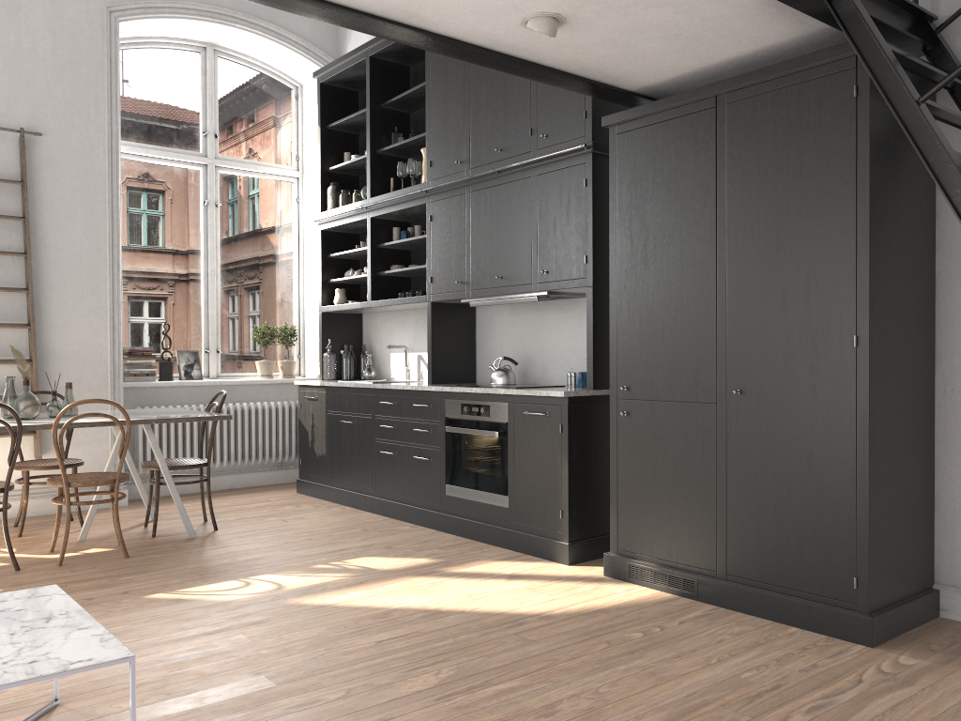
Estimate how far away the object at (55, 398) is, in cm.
514.9
